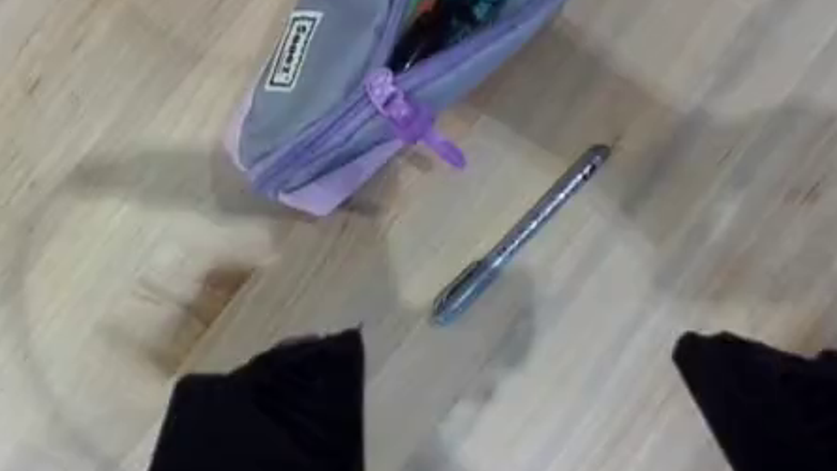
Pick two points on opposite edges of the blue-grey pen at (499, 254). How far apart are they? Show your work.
Real span ≈ 14.5 cm
Opposite edges: (433, 321), (607, 147)
Span in pixels = √((607 - 433)² + (321 - 147)²) = 246 px
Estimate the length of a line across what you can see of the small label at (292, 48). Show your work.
Real span ≈ 4.1 cm
Opposite edges: (276, 91), (307, 11)
Span in pixels = √((307 - 276)² + (91 - 11)²) = 86 px
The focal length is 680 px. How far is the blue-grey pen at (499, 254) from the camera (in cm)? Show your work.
Depth = focal length · real span / span in pixels = 680 · 14.5 / 246 = 40.1 cm
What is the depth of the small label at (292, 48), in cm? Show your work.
Depth = focal length · real span / span in pixels = 680 · 4.1 / 86 = 32.4 cm
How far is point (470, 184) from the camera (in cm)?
39.6
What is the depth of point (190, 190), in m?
0.368
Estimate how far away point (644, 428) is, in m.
0.427
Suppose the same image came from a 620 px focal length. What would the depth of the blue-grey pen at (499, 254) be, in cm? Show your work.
Depth = focal length · real span / span in pixels = 620 · 14.5 / 246 = 36.5 cm
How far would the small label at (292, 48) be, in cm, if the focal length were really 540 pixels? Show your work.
Depth = focal length · real span / span in pixels = 540 · 4.1 / 86 = 25.7 cm
